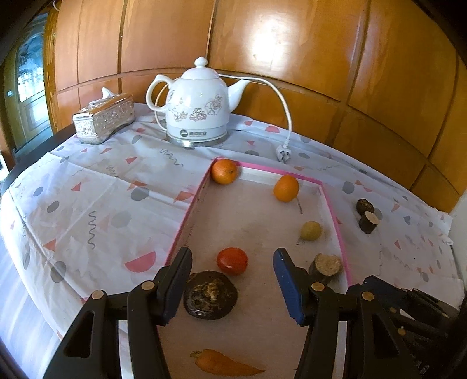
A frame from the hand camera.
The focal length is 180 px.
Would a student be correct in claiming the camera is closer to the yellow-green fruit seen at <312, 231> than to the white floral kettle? Yes.
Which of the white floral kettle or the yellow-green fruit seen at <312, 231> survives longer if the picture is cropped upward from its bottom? The white floral kettle.
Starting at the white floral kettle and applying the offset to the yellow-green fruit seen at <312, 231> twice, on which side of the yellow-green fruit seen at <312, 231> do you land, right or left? Right.
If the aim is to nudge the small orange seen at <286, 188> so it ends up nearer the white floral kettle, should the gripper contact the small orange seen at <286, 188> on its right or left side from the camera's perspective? Right.
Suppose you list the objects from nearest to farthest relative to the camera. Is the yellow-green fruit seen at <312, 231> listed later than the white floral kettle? No.
